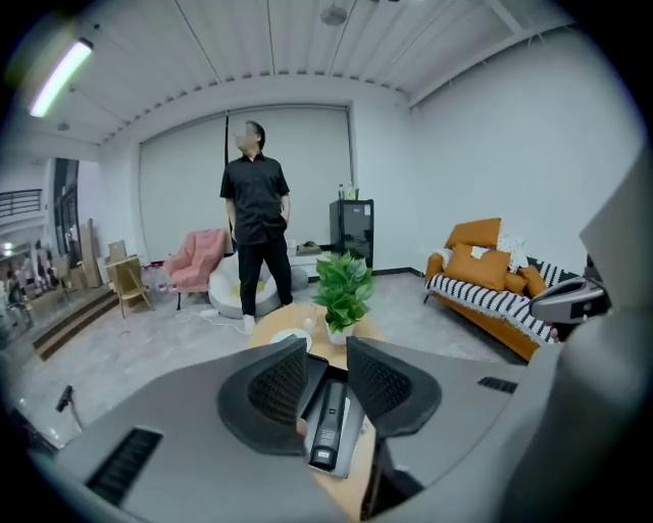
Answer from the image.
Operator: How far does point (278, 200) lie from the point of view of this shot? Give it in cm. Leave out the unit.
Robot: 106.2
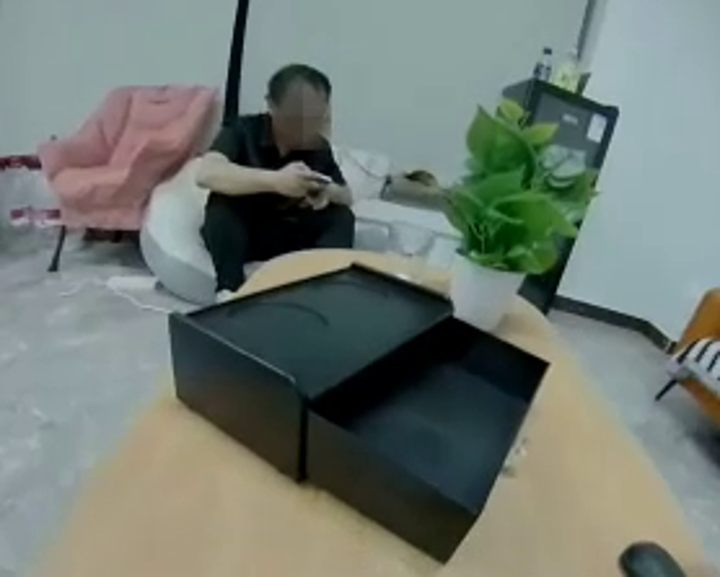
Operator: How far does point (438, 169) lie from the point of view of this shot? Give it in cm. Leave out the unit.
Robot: 217.4
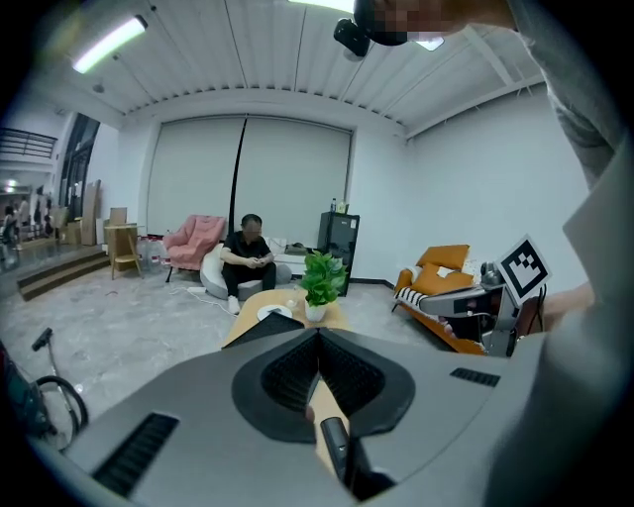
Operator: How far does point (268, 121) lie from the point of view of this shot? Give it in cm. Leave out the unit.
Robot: 186.7
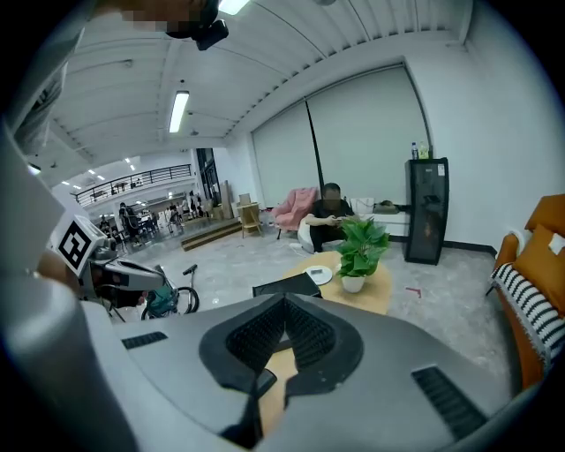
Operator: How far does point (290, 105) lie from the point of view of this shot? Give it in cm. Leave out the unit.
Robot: 211.5
